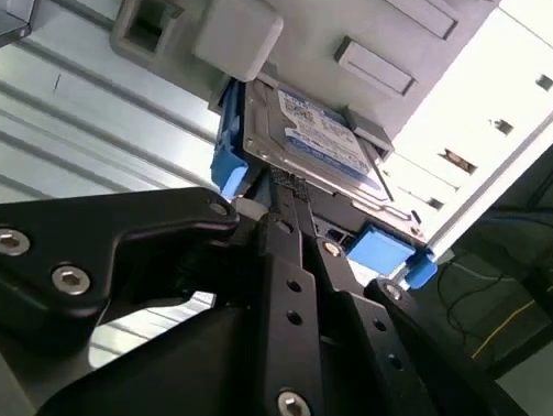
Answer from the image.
Input: Tell me how far into the scene the surface at (493, 155) sits, measured from the camera.
(A) 36.5 cm
(B) 62.1 cm
Output: (A) 36.5 cm
Input: which one is more distant the disk at (313, 134) or the surface at (100, 36)
(A) the disk at (313, 134)
(B) the surface at (100, 36)
Output: (B) the surface at (100, 36)
Input: What is the depth value of the surface at (173, 91)?
(A) 32.3 cm
(B) 17.5 cm
Output: (A) 32.3 cm
Input: Where along the depth axis is the surface at (346, 299), counting from the camera?
(A) 10.0 cm
(B) 5.3 cm
Output: (A) 10.0 cm
Input: Which sits in front relative to the camera, the surface at (474, 256) or the surface at (287, 254)?
(A) the surface at (287, 254)
(B) the surface at (474, 256)
Output: (A) the surface at (287, 254)
